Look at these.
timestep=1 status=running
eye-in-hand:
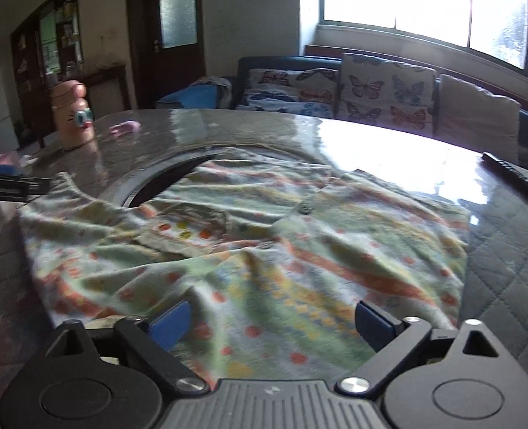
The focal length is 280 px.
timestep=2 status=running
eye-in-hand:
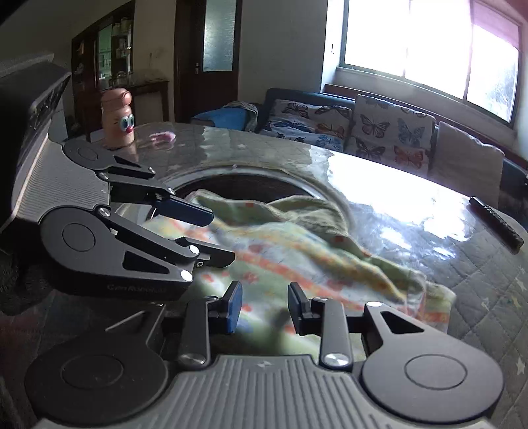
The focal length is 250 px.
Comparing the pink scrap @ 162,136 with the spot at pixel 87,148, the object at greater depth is the pink scrap @ 162,136.
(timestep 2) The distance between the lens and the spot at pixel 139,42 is 211 cm.
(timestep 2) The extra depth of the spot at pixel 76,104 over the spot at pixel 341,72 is 118 cm.
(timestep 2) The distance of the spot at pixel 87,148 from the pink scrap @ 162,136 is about 44 cm.
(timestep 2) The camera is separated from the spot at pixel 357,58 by 198 cm.
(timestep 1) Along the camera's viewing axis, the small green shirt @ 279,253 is 22 cm out.
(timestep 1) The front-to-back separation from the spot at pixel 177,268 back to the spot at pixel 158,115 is 45 cm.
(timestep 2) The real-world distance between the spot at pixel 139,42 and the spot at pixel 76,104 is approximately 229 cm.
